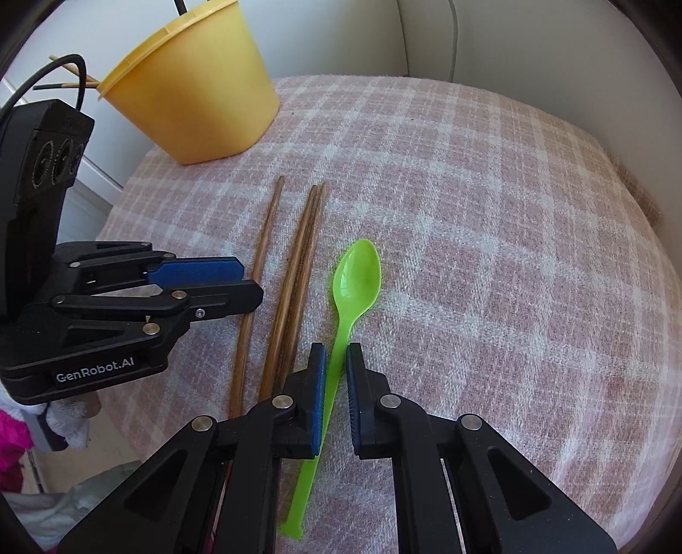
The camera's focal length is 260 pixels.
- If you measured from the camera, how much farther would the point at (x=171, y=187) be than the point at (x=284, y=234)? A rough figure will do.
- 0.06 m
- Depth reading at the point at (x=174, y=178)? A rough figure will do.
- 0.22 m
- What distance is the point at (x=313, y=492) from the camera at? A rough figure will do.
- 0.10 m
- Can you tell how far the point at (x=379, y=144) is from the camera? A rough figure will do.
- 0.17 m
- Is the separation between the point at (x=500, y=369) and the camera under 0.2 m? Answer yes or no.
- yes
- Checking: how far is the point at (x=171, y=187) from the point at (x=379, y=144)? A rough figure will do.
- 0.21 m
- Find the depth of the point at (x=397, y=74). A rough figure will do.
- 0.41 m
